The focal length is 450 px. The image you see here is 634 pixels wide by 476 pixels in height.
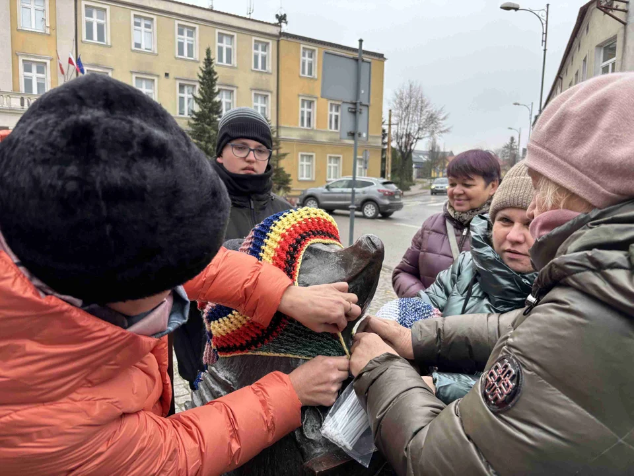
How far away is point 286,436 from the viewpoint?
1.17m

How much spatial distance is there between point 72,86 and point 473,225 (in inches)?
70.8

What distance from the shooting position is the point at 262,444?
3.45 ft

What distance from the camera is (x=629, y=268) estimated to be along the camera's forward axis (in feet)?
2.38

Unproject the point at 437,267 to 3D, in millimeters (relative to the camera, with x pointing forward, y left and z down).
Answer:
(2809, -757, 185)

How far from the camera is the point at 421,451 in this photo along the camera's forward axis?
2.96ft

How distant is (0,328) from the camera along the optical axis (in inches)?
28.5

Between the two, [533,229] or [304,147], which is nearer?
[533,229]

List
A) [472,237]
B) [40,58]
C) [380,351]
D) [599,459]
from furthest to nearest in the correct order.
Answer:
[40,58]
[472,237]
[380,351]
[599,459]

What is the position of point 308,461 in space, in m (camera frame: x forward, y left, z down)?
(1.11, 0.02, 0.55)

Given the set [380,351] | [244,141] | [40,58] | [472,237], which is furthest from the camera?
[40,58]

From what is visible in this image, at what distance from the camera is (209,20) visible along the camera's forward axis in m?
24.4

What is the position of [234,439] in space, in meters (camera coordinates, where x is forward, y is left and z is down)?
(1.03, 0.19, 0.46)

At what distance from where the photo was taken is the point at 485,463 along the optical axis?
80 centimetres

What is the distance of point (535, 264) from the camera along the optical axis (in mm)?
988

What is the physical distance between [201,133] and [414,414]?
65.7 feet

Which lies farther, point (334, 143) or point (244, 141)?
point (334, 143)

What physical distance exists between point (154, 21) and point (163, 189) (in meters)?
26.5

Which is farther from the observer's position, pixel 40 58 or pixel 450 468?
pixel 40 58

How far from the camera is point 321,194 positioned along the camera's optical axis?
17.5 m

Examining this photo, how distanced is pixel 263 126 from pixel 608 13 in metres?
11.4

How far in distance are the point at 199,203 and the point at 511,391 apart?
25.1 inches

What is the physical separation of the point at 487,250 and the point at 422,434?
1048mm
